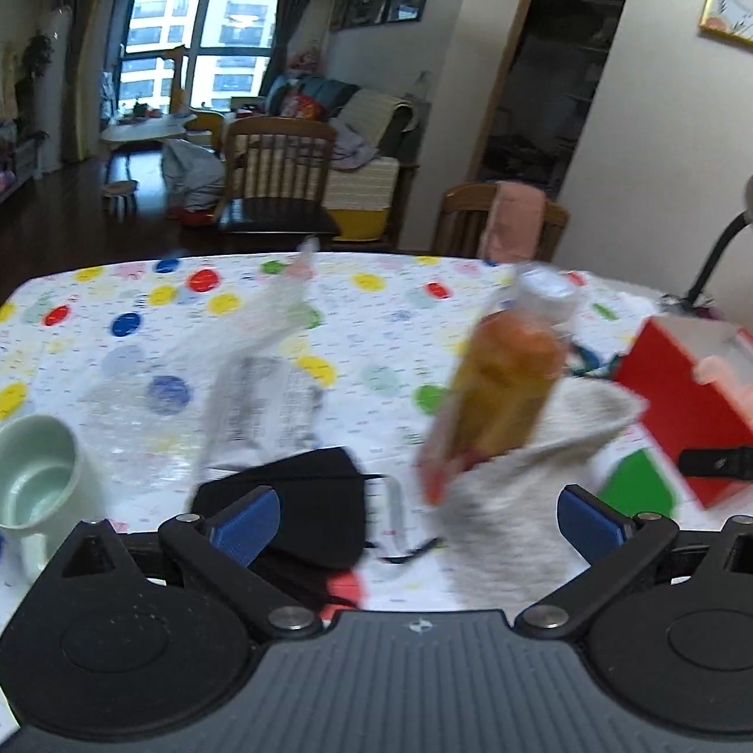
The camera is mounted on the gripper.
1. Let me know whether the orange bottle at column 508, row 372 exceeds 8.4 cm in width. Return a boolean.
false
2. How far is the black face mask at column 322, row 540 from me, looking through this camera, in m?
0.255 m.
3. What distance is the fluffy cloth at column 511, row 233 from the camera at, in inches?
Maybe 44.9 in.
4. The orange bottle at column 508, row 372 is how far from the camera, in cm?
23.7 cm from the camera.
